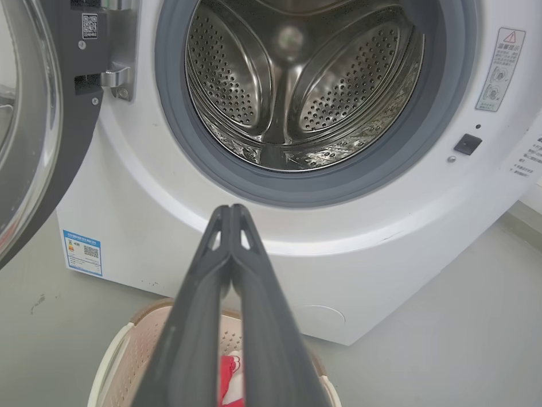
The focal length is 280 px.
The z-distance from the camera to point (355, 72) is 67.3cm.
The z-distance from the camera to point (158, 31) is 28.7cm.
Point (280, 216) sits 43.9cm from the camera.
